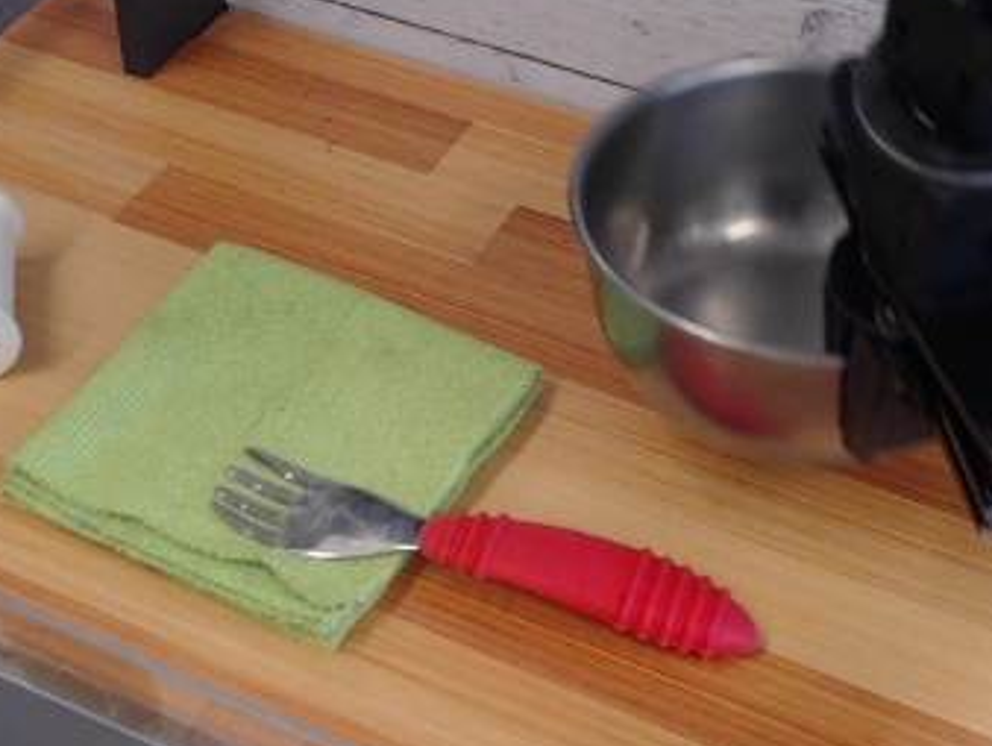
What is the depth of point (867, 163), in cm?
34.1
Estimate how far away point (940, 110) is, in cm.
30.0
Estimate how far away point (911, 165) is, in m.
0.302
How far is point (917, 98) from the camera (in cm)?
30.4
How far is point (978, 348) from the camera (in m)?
0.335
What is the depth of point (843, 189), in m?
0.386
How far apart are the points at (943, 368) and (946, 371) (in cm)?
0.1
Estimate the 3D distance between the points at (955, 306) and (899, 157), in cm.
4.8
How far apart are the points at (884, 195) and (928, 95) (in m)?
0.037
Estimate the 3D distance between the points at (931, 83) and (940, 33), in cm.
1.2
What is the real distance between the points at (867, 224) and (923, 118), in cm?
4.7
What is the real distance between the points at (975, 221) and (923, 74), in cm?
3.4
